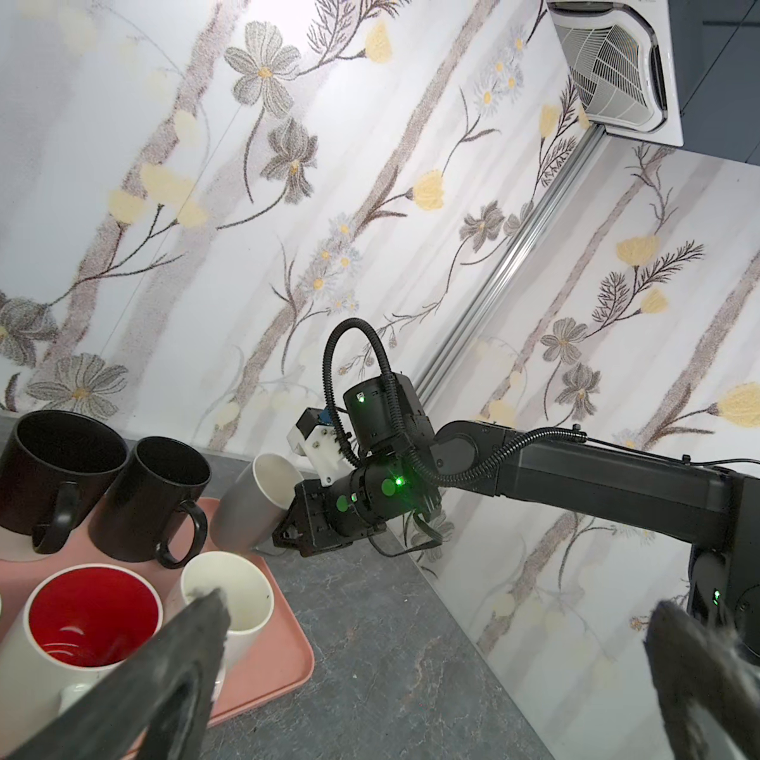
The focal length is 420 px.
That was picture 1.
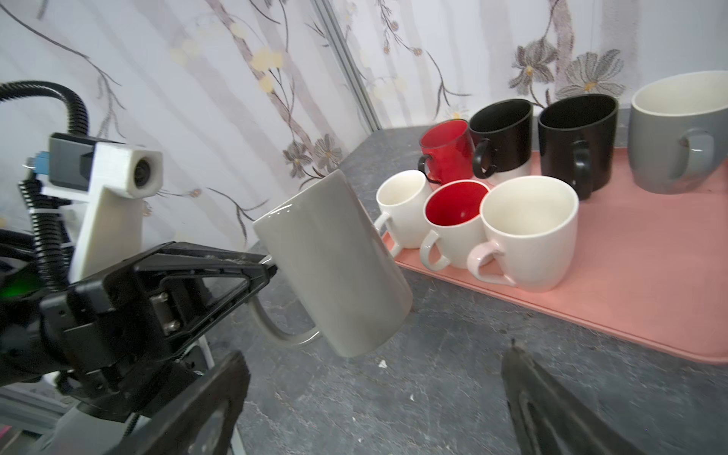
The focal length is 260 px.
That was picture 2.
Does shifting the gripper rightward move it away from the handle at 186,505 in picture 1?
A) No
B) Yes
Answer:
B
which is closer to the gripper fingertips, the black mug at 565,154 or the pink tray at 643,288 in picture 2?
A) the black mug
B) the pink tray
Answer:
B
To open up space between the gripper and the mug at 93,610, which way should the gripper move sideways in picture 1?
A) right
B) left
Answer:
A
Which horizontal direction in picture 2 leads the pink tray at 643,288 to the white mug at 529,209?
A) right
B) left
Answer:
B
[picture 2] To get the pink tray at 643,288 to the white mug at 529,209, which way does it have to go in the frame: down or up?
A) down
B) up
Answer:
B
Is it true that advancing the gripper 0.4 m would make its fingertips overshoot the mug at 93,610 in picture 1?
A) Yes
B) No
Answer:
A
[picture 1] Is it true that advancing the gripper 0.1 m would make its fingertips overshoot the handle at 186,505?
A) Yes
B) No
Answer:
B
